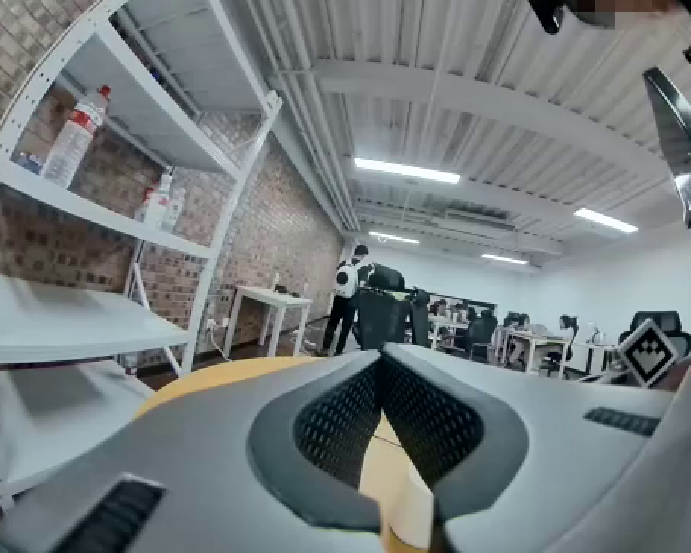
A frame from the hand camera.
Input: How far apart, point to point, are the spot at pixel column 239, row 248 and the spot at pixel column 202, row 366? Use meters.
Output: 1.079 m.
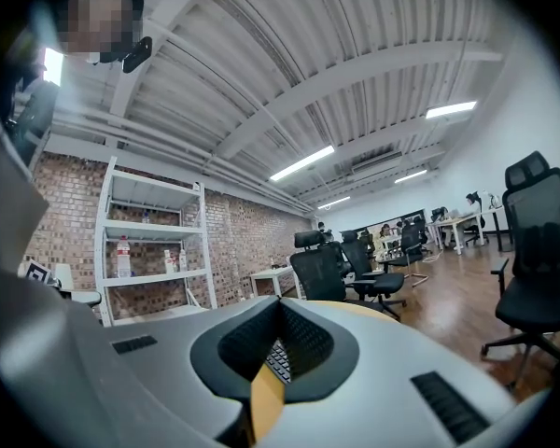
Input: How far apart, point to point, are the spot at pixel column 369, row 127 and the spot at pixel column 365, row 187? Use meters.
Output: 2.189 m.
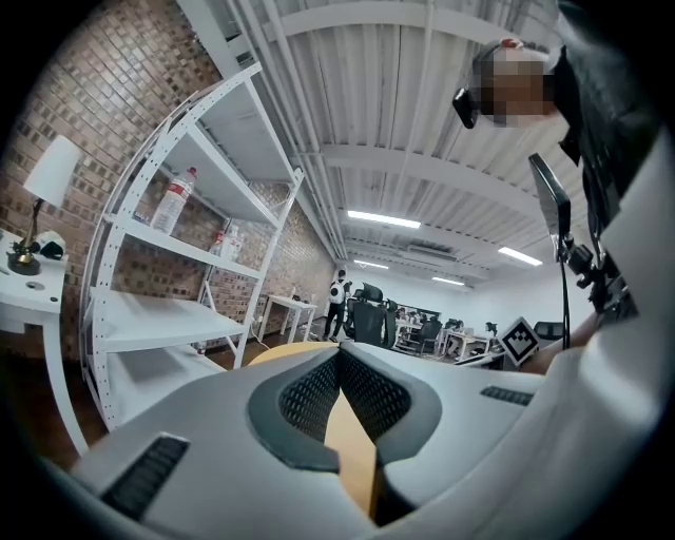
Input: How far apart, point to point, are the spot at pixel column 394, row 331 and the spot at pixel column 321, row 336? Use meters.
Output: 1.860 m.
